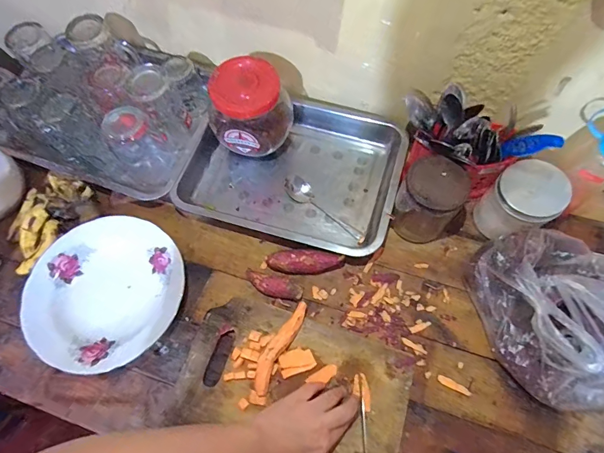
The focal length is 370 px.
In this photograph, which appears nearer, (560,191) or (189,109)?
(560,191)

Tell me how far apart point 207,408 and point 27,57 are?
2.054ft

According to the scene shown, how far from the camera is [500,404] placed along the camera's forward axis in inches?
19.32

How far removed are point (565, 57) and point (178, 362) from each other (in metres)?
0.638

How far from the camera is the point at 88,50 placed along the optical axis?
630 mm

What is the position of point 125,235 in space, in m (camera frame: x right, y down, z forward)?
(-0.279, 0.014, 0.581)

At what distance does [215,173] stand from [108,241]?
0.667 feet

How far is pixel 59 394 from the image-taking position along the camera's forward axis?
1.654ft

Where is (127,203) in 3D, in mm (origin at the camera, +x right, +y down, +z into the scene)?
(-301, -40, 634)

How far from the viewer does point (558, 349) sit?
441mm

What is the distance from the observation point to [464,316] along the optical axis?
0.538 metres

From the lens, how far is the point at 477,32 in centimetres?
45.8

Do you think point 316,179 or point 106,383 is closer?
point 106,383

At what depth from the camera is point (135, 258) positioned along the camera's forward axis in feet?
1.885

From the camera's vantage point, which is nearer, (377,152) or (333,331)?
(333,331)

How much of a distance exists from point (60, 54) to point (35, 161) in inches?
7.12

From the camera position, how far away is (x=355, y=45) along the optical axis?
0.542 metres

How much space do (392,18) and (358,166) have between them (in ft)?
0.758

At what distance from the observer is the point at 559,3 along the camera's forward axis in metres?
0.396

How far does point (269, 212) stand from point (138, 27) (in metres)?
0.425

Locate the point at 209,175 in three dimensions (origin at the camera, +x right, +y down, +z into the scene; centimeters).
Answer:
(-16.2, -8.9, 64.2)
